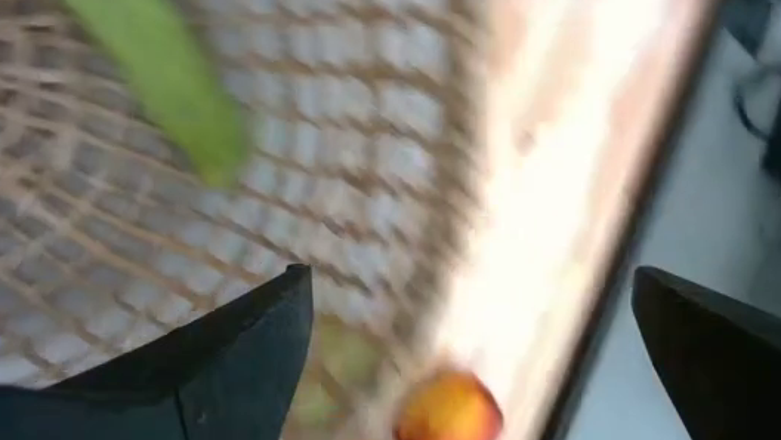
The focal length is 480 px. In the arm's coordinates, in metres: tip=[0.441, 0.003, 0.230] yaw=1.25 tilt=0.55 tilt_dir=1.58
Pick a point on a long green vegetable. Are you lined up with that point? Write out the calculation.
Long green vegetable: at (142, 58)
Spot straight below the gripper: (274, 172)
Offset right in the picture ≈ -0.064 m
Offset up in the picture ≈ 0.064 m
Picture right, in the arm's axes = (cos(yaw), sin(yaw)) = (cos(1.25), sin(1.25)) = (0.315, 0.949)
Picture up, in the arm's axes = (-sin(yaw), cos(yaw)) = (-0.949, 0.315)
Move = offset right * picture right + offset up * picture up = -0.064 * (0.315, 0.949) + 0.064 * (-0.949, 0.315) = (-0.081, -0.041) m
New position = tip + move = (0.441, 0.003) + (-0.081, -0.041) = (0.360, -0.038) m
Length of the move = sqrt((-0.081)^2 + (-0.041)^2) = 0.091 m
Lined up (within 0.02 m)? 0.091 >= 0.02, so no
